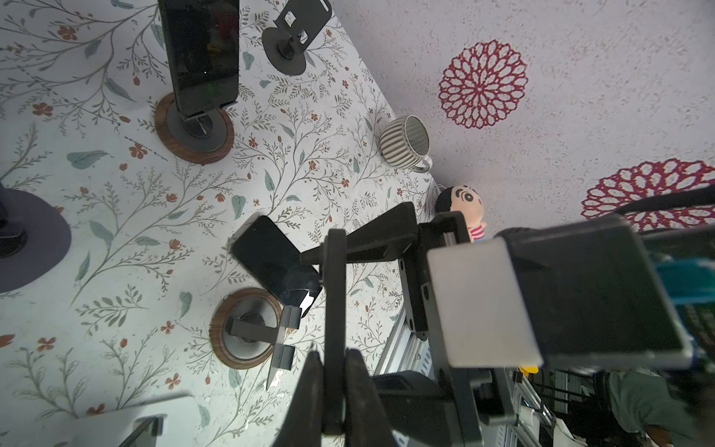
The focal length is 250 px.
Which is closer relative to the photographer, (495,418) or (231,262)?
(495,418)

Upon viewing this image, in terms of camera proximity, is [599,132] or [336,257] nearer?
[336,257]

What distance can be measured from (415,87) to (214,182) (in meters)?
0.525

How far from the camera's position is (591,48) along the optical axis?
1.417 ft

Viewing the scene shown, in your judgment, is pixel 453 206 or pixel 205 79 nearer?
pixel 205 79

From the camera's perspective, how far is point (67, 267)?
24.5 centimetres

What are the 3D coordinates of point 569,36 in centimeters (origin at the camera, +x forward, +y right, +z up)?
(43.6, 40.9, 30.1)

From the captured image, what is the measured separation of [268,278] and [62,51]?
330 mm

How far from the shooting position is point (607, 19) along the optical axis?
0.404 m

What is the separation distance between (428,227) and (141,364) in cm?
31.7

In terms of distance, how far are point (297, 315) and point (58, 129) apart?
31.6 cm

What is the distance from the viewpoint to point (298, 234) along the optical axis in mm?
403

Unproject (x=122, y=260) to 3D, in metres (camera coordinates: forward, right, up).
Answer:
(0.270, -0.230, -0.040)

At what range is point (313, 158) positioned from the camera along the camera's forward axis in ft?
1.468

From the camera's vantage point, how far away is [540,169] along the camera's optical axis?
0.590m

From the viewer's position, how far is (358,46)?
628 mm

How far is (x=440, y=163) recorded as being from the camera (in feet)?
2.340
